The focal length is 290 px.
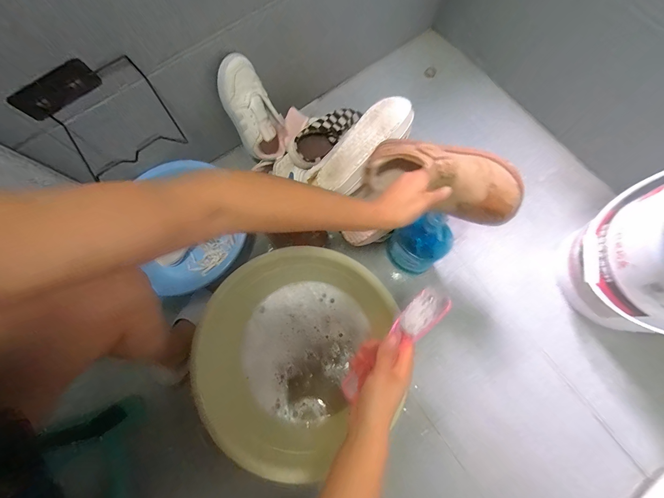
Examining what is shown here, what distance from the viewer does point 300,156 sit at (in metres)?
0.700

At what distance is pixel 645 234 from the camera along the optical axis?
49.1 centimetres

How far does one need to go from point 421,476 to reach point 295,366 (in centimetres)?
34.5

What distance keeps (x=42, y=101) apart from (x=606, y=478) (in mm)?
1243

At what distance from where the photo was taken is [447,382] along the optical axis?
2.158ft

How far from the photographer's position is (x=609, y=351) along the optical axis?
65.2 centimetres

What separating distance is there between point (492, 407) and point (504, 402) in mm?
29

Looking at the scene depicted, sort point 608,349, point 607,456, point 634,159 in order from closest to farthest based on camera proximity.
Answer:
point 607,456 → point 608,349 → point 634,159

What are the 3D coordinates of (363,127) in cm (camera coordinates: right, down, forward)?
(6.6, -25.4, 61.5)

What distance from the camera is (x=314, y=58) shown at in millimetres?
767

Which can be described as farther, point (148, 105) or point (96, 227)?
point (148, 105)

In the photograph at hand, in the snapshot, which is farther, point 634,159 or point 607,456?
point 634,159

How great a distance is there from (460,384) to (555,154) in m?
0.659

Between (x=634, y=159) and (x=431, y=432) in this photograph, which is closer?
(x=431, y=432)

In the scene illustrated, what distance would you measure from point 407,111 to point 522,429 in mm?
701

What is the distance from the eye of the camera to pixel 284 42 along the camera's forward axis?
2.255ft

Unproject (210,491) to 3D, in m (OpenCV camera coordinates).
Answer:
(-0.260, 0.518, 0.627)

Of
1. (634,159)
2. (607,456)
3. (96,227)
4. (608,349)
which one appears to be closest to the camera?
(96,227)

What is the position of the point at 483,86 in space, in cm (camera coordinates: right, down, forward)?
(43.7, -47.0, 84.7)

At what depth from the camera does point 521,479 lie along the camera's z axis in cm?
58.9

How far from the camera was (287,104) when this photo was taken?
32.71 inches

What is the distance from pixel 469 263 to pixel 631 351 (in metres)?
0.382

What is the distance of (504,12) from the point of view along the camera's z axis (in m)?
0.751
